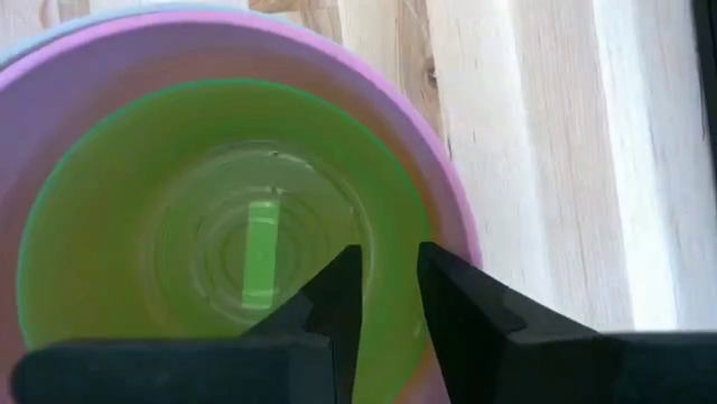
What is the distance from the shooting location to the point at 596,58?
186mm

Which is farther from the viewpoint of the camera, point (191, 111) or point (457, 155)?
point (457, 155)

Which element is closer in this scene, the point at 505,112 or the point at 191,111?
the point at 191,111

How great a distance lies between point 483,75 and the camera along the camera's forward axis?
0.18m

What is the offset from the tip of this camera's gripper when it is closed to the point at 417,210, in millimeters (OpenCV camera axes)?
(9, -15, 11)

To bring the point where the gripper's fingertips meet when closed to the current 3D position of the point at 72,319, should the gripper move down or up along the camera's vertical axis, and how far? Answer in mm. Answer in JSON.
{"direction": "down", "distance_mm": 21}

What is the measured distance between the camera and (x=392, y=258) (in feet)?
0.45

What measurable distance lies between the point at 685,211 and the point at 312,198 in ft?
0.64

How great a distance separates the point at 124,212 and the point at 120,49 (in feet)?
0.20

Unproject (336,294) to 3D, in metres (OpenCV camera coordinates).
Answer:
(-0.004, 0.018, 0.071)

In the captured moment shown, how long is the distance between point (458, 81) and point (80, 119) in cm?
15.8

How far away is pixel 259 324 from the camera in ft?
0.20

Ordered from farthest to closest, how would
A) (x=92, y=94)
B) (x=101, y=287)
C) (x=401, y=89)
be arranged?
(x=401, y=89)
(x=101, y=287)
(x=92, y=94)

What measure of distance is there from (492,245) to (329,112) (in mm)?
109

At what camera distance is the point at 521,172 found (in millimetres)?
183

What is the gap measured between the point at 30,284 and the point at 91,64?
0.07 metres

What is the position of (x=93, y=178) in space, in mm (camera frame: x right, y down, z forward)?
(-90, -8, 122)

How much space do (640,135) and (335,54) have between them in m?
0.17

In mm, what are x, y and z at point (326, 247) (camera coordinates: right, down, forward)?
(-13, 19, 151)

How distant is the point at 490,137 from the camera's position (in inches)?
7.16

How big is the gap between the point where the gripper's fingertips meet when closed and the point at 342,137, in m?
0.05

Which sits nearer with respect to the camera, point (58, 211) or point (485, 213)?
point (58, 211)

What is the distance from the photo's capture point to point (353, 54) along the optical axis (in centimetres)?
17.9

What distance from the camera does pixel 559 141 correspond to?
0.604ft

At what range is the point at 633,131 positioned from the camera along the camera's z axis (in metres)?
0.19

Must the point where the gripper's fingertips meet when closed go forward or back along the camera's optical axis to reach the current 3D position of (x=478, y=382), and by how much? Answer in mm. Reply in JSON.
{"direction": "back", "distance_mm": 42}

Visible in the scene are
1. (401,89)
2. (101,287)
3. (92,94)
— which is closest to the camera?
(92,94)
